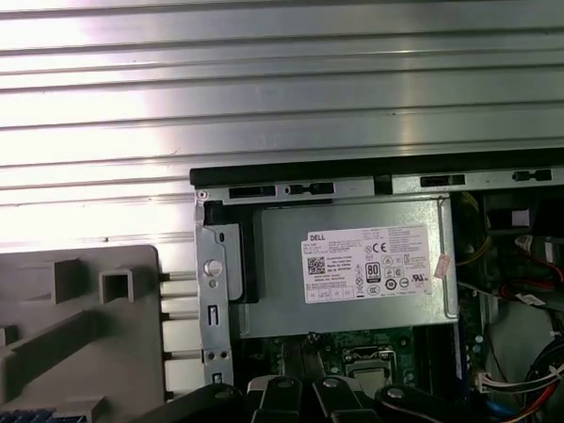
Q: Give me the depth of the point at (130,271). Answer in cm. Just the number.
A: 33.2
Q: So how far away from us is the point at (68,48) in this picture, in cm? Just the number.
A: 38.2
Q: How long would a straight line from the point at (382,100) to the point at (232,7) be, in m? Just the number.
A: 0.186
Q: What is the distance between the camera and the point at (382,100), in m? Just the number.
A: 0.391
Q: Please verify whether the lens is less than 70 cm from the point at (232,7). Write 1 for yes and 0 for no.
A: 1
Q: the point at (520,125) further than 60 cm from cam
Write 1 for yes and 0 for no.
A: 0
